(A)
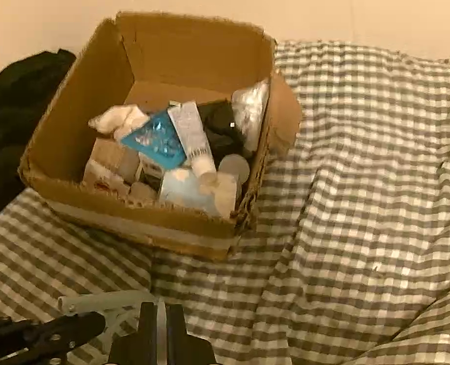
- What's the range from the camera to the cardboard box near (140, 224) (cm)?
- 28.7 centimeters
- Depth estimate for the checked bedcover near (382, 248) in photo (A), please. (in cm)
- 29.3 centimeters
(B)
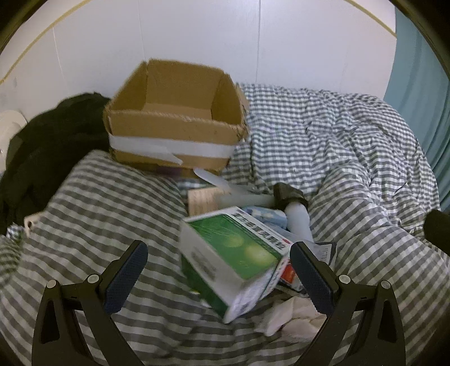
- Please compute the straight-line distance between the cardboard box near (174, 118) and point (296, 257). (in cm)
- 20.5 centimeters
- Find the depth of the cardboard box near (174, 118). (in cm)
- 20.5 centimeters
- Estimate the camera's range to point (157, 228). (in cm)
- 19.8 centimeters
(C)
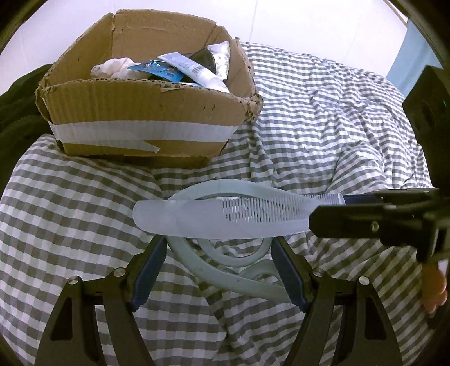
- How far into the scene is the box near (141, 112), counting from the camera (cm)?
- 11.6 centimeters
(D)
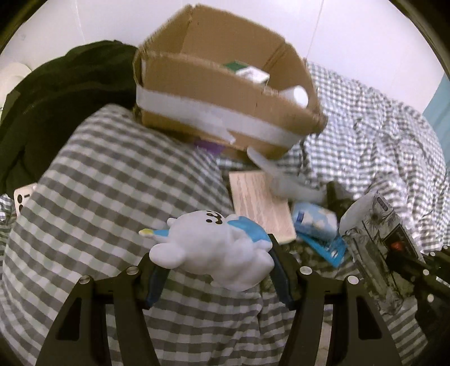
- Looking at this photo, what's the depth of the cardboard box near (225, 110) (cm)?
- 15.1 centimeters
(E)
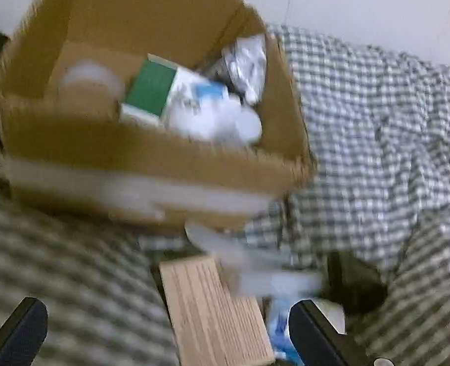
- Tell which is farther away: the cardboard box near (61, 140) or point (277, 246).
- point (277, 246)
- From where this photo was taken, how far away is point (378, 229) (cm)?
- 31.9 centimeters
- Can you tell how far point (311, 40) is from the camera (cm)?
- 42.9 centimeters
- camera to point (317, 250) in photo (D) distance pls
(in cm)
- 19.1 centimeters
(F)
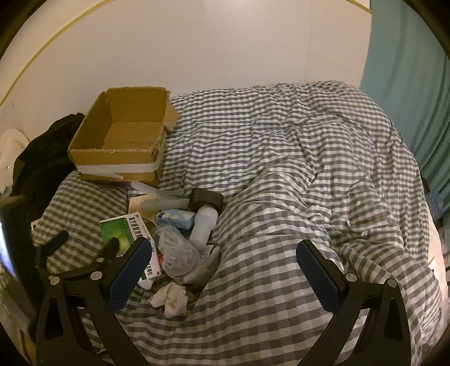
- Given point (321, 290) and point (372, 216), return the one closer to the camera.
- point (321, 290)
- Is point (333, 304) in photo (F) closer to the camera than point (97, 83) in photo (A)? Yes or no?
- yes
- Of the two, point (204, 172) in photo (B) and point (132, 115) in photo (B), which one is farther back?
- point (204, 172) in photo (B)
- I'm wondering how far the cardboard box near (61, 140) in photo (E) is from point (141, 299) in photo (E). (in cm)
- 12.9 centimeters
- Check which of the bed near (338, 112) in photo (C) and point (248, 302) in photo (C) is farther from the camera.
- the bed near (338, 112) in photo (C)
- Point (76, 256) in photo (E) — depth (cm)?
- 19.0 centimeters
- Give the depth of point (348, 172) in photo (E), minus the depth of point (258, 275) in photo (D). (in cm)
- 28.0 centimeters
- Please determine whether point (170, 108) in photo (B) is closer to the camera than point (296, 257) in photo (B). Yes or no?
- no
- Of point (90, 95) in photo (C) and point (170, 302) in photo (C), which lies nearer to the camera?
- point (90, 95) in photo (C)
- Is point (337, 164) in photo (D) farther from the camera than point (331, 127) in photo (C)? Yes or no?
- no
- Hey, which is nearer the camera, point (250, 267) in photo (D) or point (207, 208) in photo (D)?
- point (250, 267) in photo (D)
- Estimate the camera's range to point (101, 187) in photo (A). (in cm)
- 33.4 centimeters
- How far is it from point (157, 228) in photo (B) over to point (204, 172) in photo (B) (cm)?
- 13.2 centimeters
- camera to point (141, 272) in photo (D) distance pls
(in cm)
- 7.2 centimeters
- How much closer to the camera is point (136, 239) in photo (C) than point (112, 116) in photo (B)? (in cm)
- 6.0 centimeters
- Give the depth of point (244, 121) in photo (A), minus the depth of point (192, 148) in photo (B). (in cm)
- 6.7 centimeters
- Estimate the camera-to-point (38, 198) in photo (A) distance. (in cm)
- 33.4 centimeters
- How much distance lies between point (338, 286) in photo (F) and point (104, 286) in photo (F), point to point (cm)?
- 10.1 centimeters
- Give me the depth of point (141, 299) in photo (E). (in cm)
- 20.7 centimeters
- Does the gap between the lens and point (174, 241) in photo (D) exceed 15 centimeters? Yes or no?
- no
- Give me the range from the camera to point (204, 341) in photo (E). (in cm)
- 21.2 centimeters
